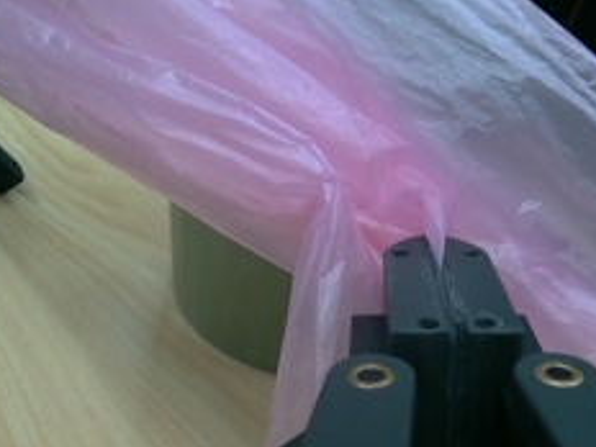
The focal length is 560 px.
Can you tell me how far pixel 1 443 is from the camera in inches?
10.34

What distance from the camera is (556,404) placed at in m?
0.06

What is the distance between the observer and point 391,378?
68 millimetres

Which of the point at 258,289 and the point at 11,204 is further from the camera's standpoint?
the point at 11,204

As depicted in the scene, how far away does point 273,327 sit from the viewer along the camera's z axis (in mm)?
295

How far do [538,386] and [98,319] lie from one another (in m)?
0.30

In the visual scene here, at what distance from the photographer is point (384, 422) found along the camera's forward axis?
0.06m

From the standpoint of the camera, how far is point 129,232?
1.306 ft

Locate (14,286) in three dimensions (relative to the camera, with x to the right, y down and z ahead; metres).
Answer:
(-0.157, 0.036, 0.341)

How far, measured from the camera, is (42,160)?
452 mm

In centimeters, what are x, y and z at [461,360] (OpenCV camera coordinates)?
(2.3, 2.0, 7.6)

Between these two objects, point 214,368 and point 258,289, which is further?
point 214,368

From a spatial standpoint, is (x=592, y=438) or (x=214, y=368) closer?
(x=592, y=438)

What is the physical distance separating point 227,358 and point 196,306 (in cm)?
3.4

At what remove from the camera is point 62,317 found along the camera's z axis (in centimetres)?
32.7

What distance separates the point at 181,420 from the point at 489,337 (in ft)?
0.79

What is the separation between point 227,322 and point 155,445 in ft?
0.23

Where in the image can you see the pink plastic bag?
[384,91]
